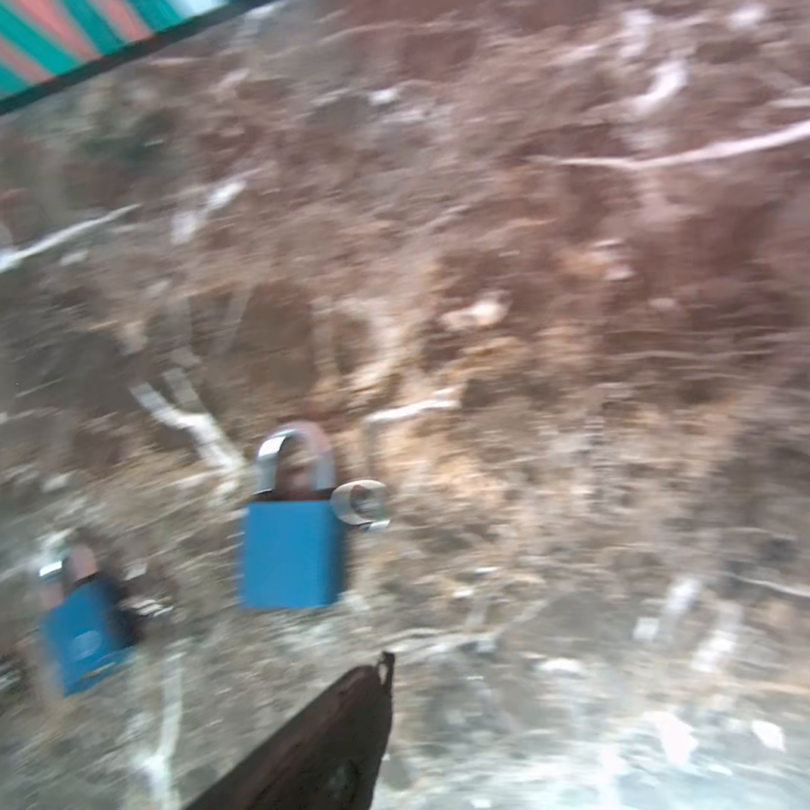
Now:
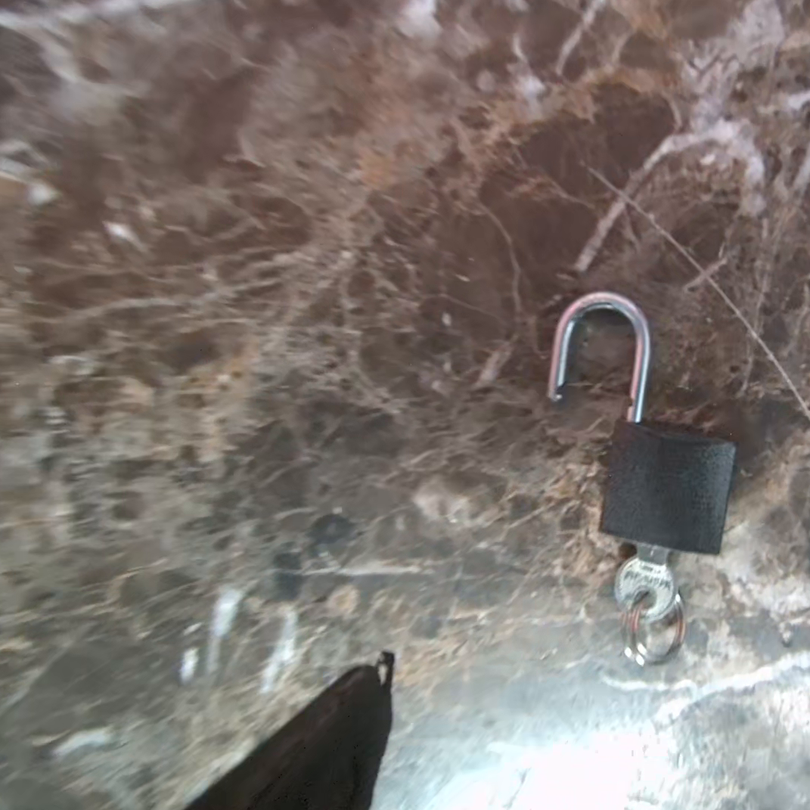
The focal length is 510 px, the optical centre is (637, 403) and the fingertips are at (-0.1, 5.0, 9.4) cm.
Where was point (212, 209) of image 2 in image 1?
[733, 295]
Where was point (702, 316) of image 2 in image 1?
out of view
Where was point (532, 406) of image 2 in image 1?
out of view
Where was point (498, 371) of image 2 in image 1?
out of view
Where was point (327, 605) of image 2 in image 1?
[761, 612]
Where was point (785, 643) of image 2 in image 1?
out of view
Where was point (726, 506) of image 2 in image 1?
out of view
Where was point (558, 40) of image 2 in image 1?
out of view
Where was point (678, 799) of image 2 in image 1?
out of view
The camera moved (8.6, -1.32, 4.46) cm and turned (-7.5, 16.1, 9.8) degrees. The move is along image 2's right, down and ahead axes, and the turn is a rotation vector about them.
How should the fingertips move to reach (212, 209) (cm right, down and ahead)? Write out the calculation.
Same point in image 1: (733, 295)
Lens distortion: small
Without the rotation = (733, 295) rotated by (7.5, -16.1, -9.8) degrees = (564, 221)
Disparity in x = 564 - 212 = 352 px
Pixels from centre = 564 - 637 = -73 px
Depth = (focal length * move right - pixels from centre * move ahead) / disparity = (510 * 8.6 - (-73) * 4.46) / 352 = (4386 - (-325.58)) / 352 = 4711.58 / 352 = 13.4 cm
Right of the camera ~ -11.2 cm
Down from the camera ~ -4.8 cm
From the fingertips = (right, down, depth) - fingertips = (-11.2, -4.8, 13.4) - (-0.1, 5.0, 9.4) = (-11.1, -9.8, 4.0) cm
Would closing now pinch that exact spot? no
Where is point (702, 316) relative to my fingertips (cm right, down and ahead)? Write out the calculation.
Same point in image 1: out of view, so can't triangulate
Depth ~ 13.9 cm
Right of the camera ~ 1.8 cm
Down from the camera ~ -2.2 cm
From the fingertips = (right, down, depth) - fingertips = (1.8, -2.2, 13.9) - (-0.1, 5.0, 9.4) = (1.9, -7.2, 4.5) cm
Would closing now pinch that exact spot? no
